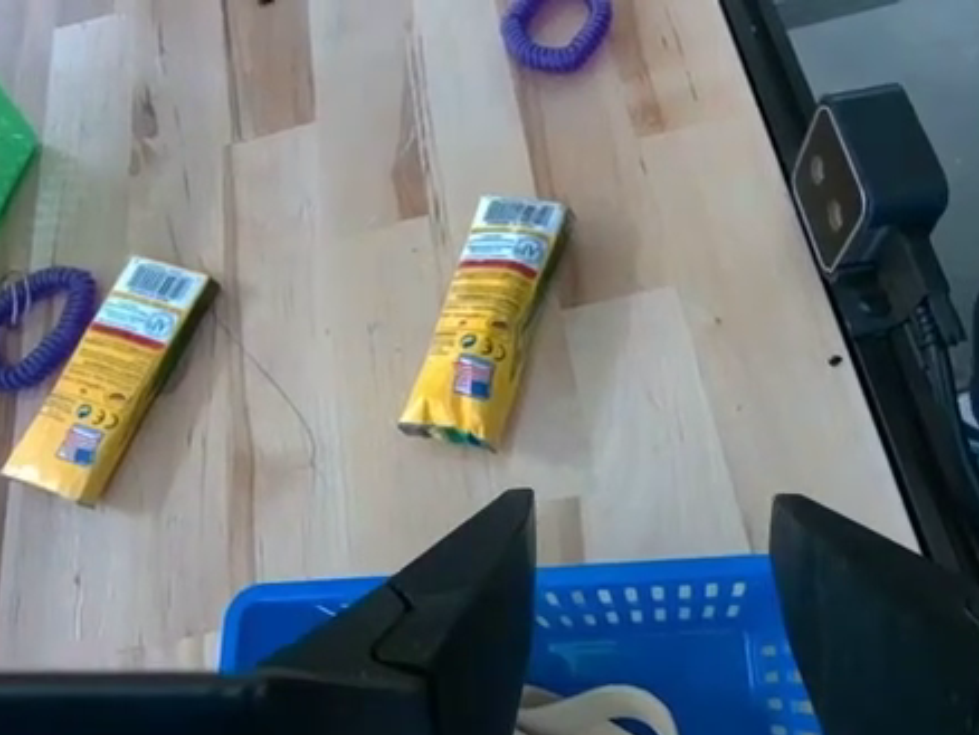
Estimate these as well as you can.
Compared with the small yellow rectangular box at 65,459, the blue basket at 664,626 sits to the right in the photo.
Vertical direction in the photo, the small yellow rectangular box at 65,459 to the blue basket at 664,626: down.
